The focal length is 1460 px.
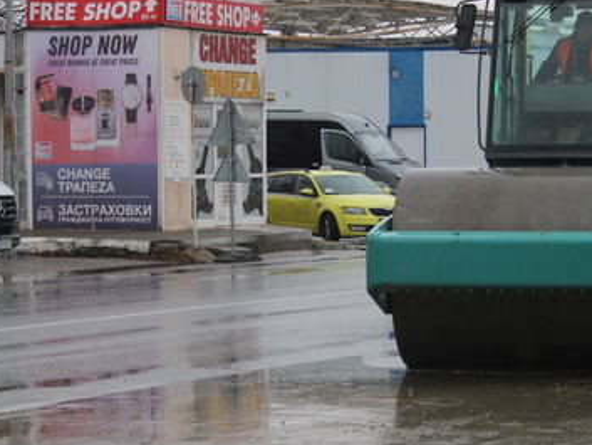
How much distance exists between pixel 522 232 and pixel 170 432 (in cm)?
285

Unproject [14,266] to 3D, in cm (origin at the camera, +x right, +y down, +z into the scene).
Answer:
(-450, 70, 2361)

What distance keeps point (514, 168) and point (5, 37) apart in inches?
791

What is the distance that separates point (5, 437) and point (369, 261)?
289 centimetres

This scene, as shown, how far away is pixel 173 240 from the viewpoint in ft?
84.2

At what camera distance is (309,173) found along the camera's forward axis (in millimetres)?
31296

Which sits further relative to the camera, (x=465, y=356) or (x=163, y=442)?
(x=465, y=356)

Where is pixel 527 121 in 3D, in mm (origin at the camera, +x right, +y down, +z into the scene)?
(1860, -809, 11736)

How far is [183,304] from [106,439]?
8.26m

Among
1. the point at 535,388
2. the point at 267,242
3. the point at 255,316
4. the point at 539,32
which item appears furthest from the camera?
the point at 267,242

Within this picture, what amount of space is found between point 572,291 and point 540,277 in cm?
23

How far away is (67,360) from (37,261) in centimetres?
1294

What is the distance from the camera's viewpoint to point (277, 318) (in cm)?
1499

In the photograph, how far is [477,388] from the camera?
10.0 metres

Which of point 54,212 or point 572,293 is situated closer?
point 572,293

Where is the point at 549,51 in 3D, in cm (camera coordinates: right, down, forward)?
(207, -140, 1194)

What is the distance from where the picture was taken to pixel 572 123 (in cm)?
1167

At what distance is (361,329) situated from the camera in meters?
13.9

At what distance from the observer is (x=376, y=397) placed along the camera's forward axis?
32.1 ft

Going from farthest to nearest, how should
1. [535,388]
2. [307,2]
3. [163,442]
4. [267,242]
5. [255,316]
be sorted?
[307,2] → [267,242] → [255,316] → [535,388] → [163,442]

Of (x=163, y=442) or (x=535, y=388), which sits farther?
(x=535, y=388)

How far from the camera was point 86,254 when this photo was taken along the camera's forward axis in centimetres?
2574

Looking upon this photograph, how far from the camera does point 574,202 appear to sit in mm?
9990
